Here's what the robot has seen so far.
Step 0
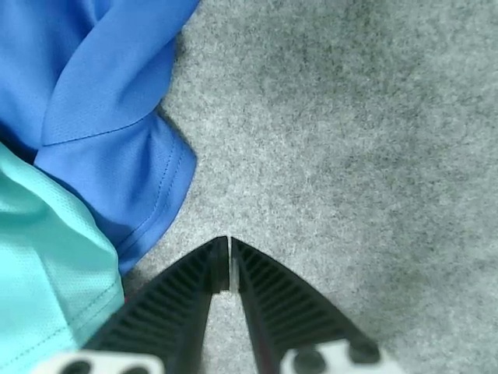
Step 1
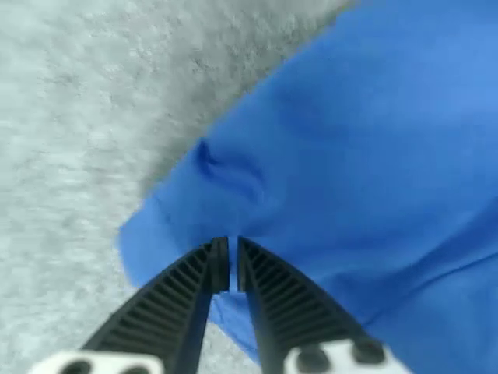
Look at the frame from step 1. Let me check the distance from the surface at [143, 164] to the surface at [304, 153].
7.8 cm
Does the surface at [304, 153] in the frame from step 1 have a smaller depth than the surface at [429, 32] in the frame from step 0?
Yes
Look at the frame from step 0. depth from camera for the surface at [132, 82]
15.7 cm
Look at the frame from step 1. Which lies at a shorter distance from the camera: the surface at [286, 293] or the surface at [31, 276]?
The surface at [286, 293]
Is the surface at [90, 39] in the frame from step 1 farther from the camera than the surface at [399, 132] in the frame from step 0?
No
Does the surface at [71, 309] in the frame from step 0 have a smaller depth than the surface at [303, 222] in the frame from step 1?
No
